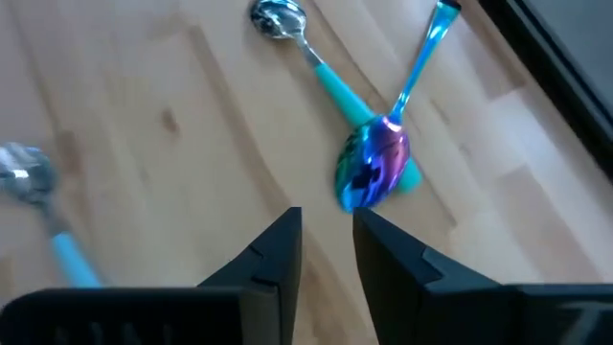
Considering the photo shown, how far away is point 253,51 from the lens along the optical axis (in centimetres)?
23.9

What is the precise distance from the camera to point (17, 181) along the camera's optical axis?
19.2cm

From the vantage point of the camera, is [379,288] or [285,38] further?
[285,38]

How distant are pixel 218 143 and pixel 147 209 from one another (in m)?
0.063

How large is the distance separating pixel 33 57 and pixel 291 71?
0.187m

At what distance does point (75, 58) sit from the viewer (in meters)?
0.225

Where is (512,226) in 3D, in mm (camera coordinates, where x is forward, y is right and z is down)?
(217, 145, 38)

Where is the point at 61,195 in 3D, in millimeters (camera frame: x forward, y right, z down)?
(198, -156, 14)

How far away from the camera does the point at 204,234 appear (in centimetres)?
19.9

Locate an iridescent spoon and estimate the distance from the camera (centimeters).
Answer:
(375, 166), 20.6 centimeters

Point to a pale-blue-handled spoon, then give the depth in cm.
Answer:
(38, 205), 19.5 cm

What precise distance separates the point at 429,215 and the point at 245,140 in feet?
0.450

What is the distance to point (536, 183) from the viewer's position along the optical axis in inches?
8.95

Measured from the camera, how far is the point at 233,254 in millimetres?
197

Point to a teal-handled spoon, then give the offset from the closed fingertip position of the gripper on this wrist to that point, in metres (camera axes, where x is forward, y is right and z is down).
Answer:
(321, 71), offset (0.123, 0.002, -0.094)

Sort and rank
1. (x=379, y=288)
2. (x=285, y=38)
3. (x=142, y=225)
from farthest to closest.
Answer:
(x=285, y=38)
(x=142, y=225)
(x=379, y=288)

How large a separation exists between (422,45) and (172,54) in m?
0.197

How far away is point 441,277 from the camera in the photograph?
2.44 inches

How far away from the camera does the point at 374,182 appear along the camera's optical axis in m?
0.205

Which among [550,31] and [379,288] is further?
[550,31]
